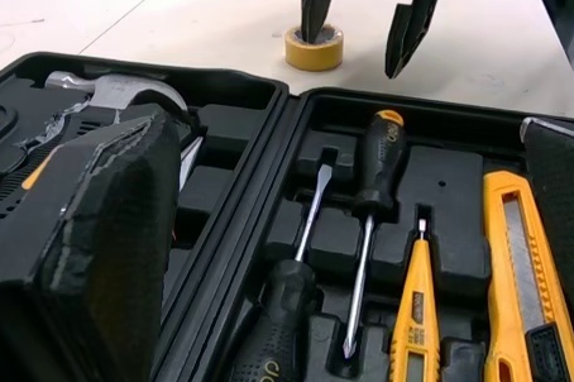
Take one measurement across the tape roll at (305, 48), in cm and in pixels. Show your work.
Physical size ≈ 4.5 cm
Opposite edges: (285, 48), (341, 48)
Size in the image = 341 - 285 = 56 px
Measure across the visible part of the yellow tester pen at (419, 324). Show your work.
Physical size ≈ 1.7 cm
Opposite edges: (395, 323), (437, 326)
Size in the image = sqrt((437 - 395)^2 + (326 - 323)^2) = 42 px
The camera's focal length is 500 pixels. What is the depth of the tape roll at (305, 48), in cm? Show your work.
Depth = focal length * physical size / size in the image = 500 * 4.5 / 56 = 40.2 cm
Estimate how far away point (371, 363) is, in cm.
18.2
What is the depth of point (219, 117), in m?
0.294
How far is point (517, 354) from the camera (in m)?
0.188
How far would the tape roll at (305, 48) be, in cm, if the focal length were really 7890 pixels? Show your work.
Depth = focal length * physical size / size in the image = 7890 * 4.5 / 56 = 634.0 cm
